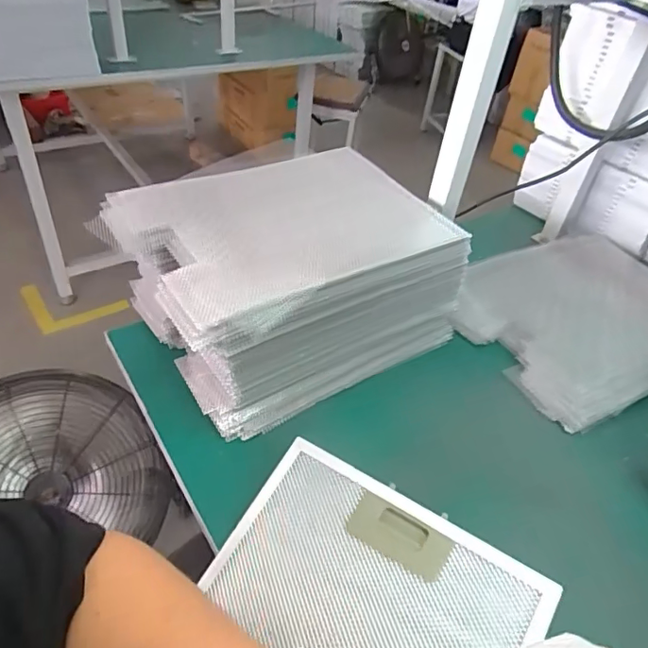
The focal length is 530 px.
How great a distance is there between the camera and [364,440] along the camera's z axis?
2.465 feet

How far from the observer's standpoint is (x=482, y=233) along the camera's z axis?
0.951 meters

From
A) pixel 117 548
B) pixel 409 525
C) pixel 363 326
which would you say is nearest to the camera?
pixel 117 548

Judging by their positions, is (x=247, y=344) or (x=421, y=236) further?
(x=421, y=236)

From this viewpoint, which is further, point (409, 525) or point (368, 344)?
point (368, 344)

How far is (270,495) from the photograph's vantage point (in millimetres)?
497

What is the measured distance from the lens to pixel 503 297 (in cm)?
74.1

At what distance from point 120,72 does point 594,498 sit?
4.715 ft

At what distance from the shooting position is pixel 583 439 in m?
0.644

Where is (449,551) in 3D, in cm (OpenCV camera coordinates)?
(10.4, 18.9, 43.8)

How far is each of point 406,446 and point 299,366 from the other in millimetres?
251

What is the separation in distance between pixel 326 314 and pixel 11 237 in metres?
2.211

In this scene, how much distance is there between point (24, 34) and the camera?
1307 mm

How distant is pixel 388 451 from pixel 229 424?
27.2cm

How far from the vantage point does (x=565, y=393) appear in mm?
626

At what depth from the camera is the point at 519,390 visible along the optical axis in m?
0.677

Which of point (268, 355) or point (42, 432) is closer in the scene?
point (268, 355)

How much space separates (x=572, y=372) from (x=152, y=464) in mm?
788

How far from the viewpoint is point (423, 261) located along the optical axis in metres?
0.584

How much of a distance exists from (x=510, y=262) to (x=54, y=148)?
238.6cm

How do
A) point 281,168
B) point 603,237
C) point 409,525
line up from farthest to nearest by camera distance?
point 603,237 → point 281,168 → point 409,525

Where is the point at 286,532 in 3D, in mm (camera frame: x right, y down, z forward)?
(-34, 188, 473)

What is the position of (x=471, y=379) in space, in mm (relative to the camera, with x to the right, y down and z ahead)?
(202, 76, 718)
